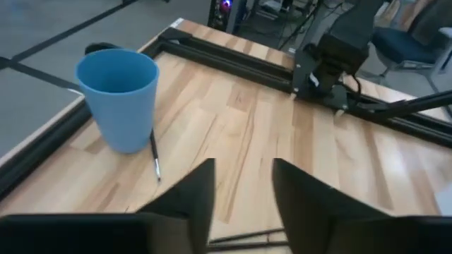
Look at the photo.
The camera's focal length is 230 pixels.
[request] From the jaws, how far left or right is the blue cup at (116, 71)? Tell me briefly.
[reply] 152 millimetres left, roughly.
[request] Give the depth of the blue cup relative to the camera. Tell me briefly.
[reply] Approximately 290 millimetres.
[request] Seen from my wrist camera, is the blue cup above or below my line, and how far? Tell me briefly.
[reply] Roughly 25 millimetres up.
